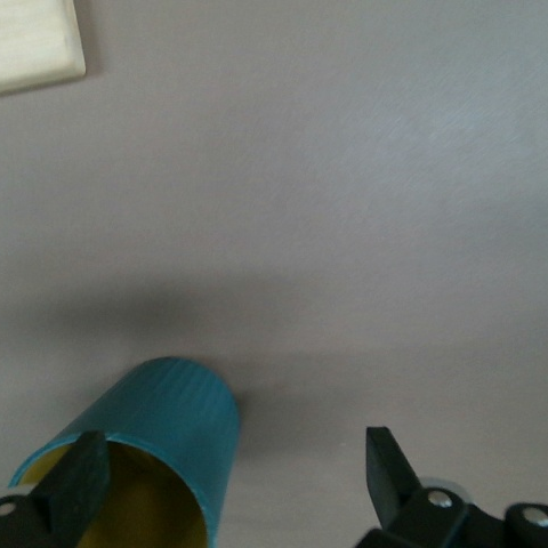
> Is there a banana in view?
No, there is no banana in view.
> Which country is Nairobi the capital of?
Nairobi is the capital of Kenya.
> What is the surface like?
It is a plain, smooth, greyish surface with some soft shadows.
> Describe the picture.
A teal cup-like object with a yellowish inside sits by a black gripper's fingers on a plain grey surface, with part of a pale, cream-coloured object in the upper left corner.
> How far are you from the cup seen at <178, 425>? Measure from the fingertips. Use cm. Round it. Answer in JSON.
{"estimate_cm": 3}
